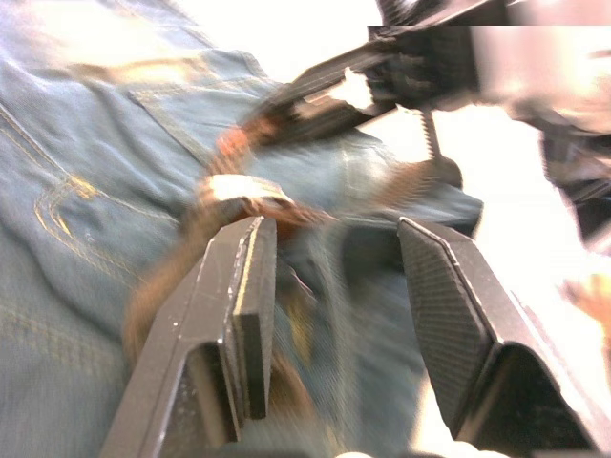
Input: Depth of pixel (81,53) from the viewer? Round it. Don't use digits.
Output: thirty centimetres
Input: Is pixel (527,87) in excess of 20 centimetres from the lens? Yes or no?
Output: no
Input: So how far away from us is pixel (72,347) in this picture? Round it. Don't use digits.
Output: fourteen centimetres
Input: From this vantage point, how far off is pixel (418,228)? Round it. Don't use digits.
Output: nine centimetres
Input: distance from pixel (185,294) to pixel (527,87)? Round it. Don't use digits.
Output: sixteen centimetres
